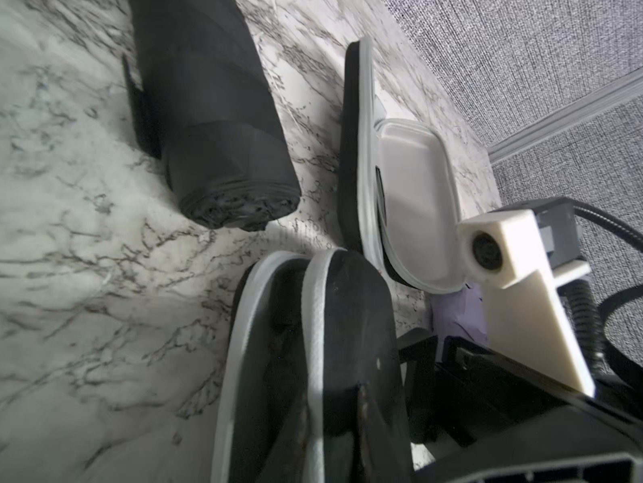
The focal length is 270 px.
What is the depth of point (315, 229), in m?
0.18
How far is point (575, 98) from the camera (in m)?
0.67
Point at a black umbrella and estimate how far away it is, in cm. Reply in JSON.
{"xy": [216, 124], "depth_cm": 10.4}
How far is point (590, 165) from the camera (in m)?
0.64
